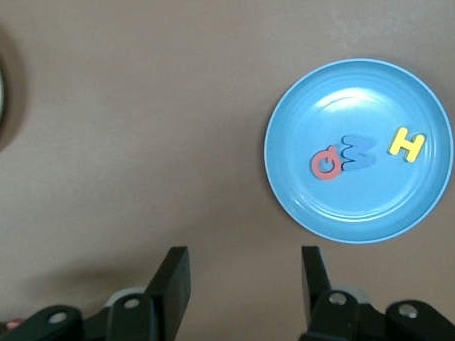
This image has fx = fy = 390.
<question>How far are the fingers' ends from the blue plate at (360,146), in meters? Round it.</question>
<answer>0.28 m</answer>
